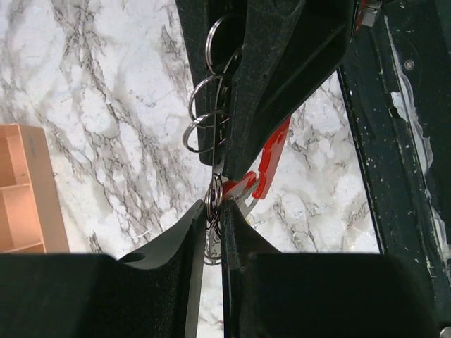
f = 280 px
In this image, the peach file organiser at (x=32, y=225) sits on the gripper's left.
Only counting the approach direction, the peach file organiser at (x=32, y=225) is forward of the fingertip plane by 10.9cm.
